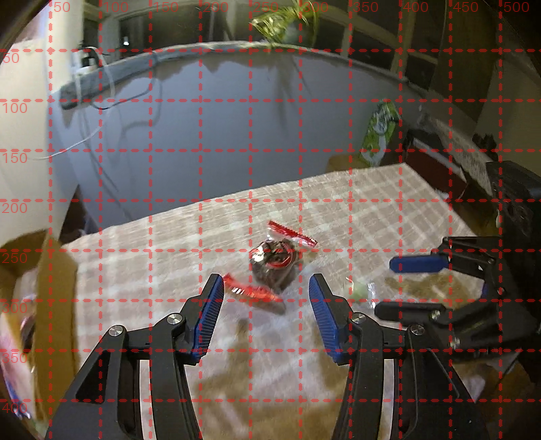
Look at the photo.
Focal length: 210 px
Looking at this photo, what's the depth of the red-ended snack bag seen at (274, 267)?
About 167 millimeters
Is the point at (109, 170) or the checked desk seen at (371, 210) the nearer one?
The checked desk seen at (371, 210)
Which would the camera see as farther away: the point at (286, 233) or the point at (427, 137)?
The point at (427, 137)
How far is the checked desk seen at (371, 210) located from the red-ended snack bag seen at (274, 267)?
About 182 millimeters
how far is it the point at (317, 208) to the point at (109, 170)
About 619 millimeters
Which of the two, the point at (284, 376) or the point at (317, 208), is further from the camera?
The point at (317, 208)
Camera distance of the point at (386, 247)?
About 225 millimeters
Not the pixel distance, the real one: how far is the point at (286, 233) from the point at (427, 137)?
About 1121 millimeters
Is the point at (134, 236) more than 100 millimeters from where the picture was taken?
Yes
